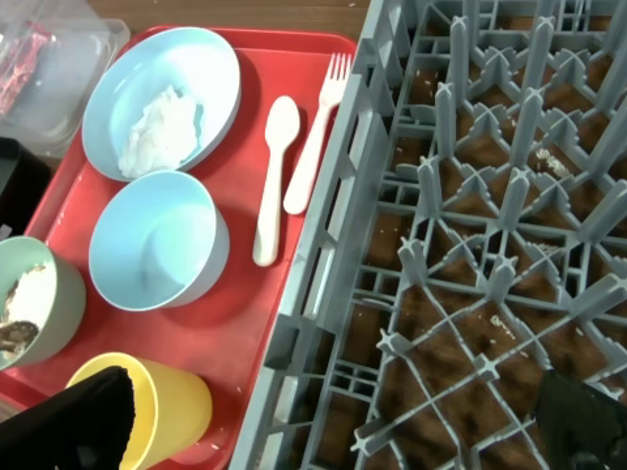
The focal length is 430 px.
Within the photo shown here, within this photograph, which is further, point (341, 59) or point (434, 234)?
point (341, 59)

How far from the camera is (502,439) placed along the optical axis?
0.250 meters

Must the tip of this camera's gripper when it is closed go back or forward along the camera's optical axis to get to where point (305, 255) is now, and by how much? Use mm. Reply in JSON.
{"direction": "forward", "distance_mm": 147}

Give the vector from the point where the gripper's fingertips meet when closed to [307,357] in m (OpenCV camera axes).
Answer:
(-0.008, 0.043, 0.177)

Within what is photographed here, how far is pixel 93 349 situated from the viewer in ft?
1.250

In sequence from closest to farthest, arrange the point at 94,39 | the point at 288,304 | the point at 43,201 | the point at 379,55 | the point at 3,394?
the point at 288,304, the point at 379,55, the point at 3,394, the point at 43,201, the point at 94,39

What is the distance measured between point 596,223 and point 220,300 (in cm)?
28.0

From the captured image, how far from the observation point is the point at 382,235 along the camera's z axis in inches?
12.78

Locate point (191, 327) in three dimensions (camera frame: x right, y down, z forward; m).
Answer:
(-0.101, 0.077, 0.358)

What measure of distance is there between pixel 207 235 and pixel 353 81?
18.8 cm

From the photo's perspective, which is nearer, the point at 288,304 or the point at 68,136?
the point at 288,304

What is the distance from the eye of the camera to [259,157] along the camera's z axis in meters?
0.395

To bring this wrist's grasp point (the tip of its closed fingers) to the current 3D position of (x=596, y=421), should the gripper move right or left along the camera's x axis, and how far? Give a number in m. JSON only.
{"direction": "right", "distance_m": 0.045}

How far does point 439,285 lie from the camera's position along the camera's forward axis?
29.4cm

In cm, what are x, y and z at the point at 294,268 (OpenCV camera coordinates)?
(-1.0, 1.9, 24.1)

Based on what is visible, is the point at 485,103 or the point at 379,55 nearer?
the point at 379,55

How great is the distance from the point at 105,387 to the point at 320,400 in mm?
229

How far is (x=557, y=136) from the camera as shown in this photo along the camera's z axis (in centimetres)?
30.1

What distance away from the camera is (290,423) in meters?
0.257

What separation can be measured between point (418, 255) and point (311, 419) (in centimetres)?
13.4

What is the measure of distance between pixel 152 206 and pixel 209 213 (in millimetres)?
55

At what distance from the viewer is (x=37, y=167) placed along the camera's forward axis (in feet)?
1.508

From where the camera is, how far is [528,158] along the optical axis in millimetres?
311

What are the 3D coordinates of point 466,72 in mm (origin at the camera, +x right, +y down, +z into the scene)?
(117, -124, 316)

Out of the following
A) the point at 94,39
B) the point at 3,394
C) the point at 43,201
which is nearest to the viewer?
the point at 3,394

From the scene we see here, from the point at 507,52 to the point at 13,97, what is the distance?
1.556 feet

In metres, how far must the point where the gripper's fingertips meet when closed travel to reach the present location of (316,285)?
0.173
